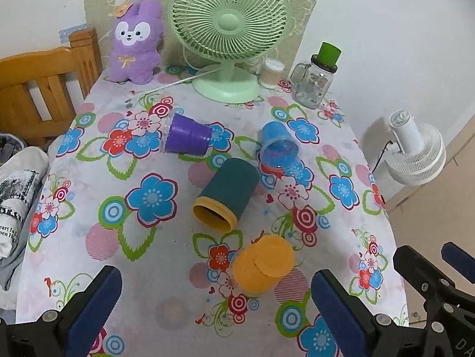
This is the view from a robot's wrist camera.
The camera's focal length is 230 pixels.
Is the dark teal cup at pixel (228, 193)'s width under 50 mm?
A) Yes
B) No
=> B) No
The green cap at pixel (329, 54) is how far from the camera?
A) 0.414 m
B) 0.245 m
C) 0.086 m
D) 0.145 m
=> A) 0.414 m
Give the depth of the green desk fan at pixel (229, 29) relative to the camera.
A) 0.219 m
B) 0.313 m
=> B) 0.313 m
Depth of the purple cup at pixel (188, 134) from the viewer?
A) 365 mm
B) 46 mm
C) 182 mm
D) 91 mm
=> A) 365 mm
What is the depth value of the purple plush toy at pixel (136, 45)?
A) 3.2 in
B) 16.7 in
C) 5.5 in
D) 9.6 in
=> B) 16.7 in
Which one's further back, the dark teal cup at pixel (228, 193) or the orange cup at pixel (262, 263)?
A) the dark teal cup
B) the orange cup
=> A) the dark teal cup
